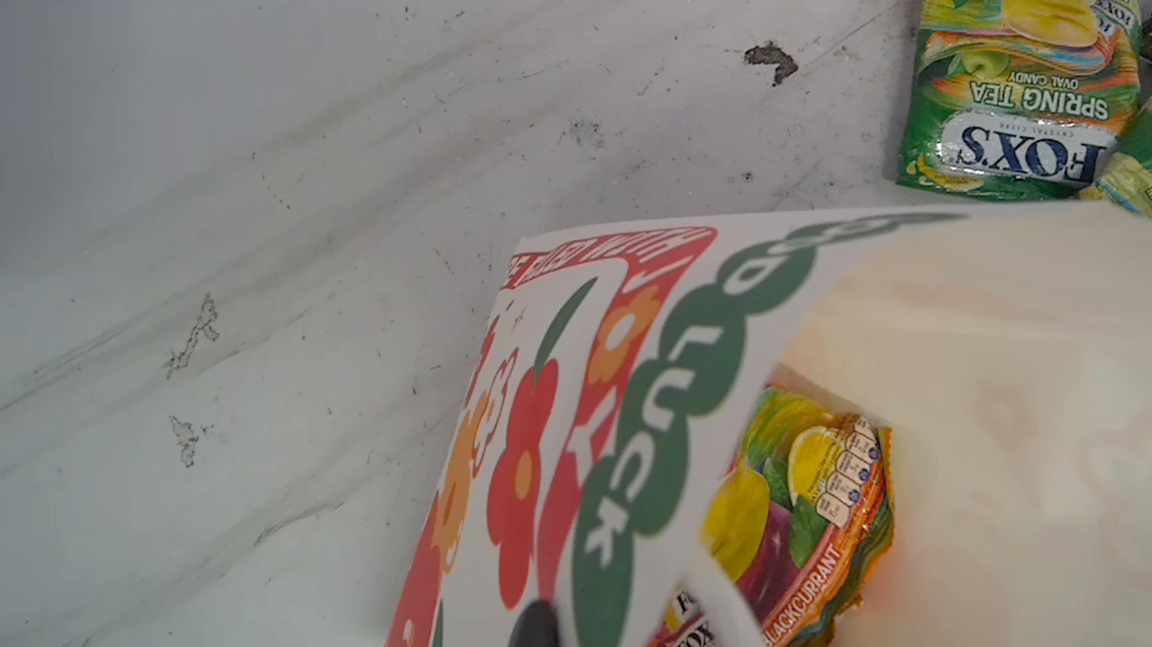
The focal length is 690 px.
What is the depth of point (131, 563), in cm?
36.5
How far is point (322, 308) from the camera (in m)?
0.395
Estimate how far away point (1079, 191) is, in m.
0.372
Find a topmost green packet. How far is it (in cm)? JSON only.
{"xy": [1027, 37], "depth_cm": 37.9}
